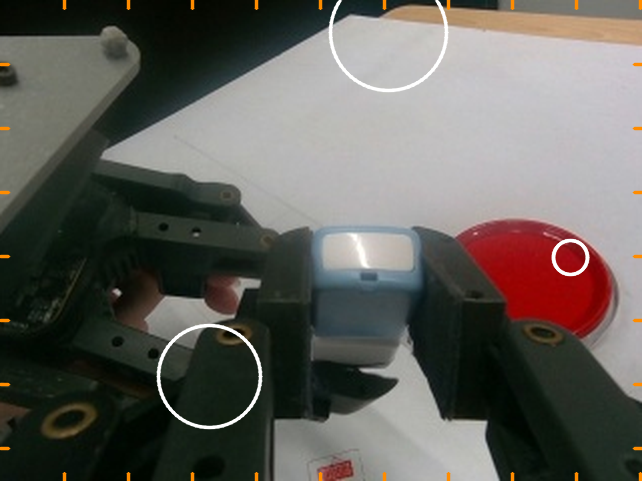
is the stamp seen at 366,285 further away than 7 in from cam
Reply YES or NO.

NO

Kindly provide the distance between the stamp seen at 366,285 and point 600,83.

13.2 in

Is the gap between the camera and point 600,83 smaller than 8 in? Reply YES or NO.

NO

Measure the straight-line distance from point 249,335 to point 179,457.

0.9 in

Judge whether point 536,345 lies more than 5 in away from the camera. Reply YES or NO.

NO

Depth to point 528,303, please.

7.6 in

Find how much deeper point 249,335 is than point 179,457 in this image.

0.9 in

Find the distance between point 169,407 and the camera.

2.6 in

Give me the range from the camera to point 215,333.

2.7 in

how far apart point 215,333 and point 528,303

6.5 in

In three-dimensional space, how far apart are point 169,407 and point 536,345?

2.2 in

